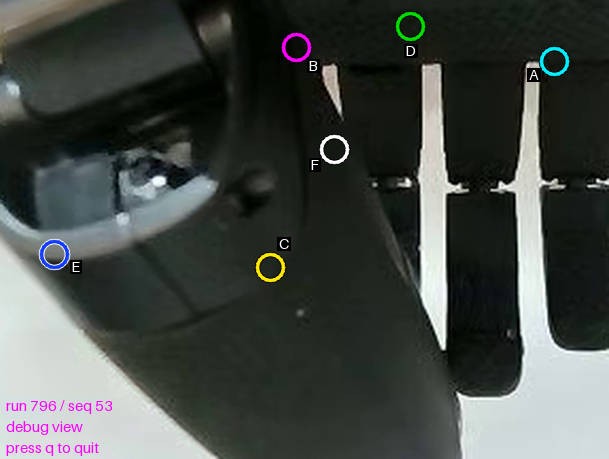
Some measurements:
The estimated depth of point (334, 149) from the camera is 71 mm.
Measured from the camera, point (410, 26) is 73 mm away.
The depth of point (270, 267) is 67 mm.
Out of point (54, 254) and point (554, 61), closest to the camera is point (54, 254).
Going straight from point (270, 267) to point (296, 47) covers 21 mm.
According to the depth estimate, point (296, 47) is 65 mm from the camera.
